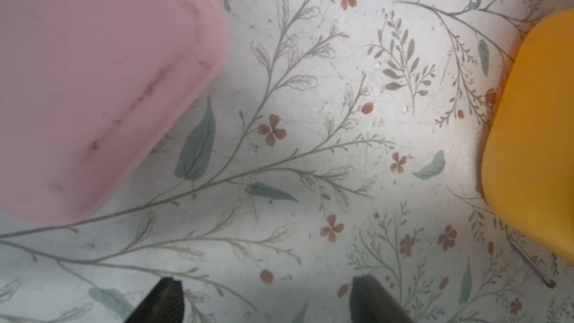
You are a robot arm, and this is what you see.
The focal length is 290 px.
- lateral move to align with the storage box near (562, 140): Right 157mm
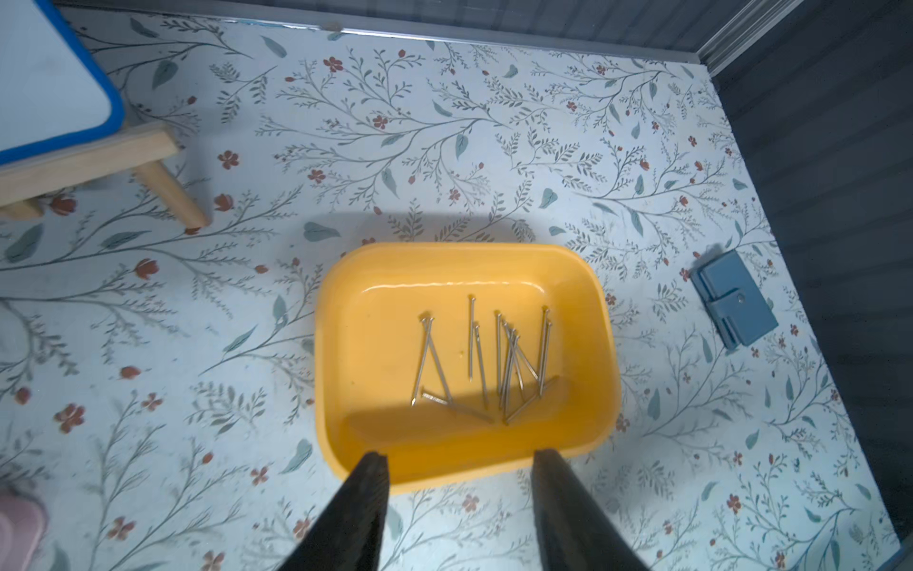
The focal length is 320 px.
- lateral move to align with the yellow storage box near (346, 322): Left 96mm
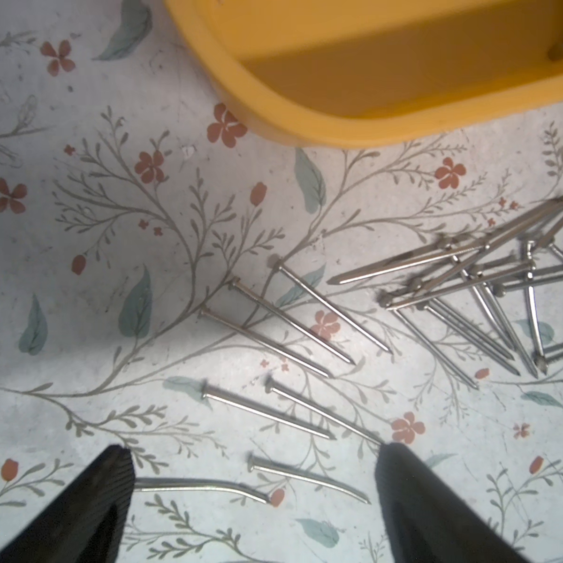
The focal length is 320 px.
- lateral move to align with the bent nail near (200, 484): Left 26mm
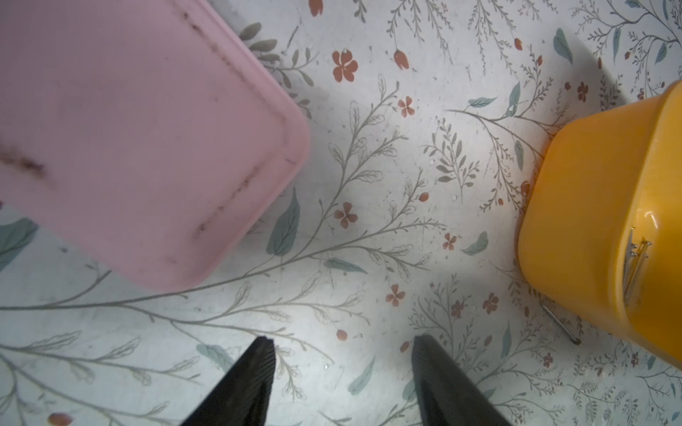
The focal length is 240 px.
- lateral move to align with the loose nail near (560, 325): Right 211mm
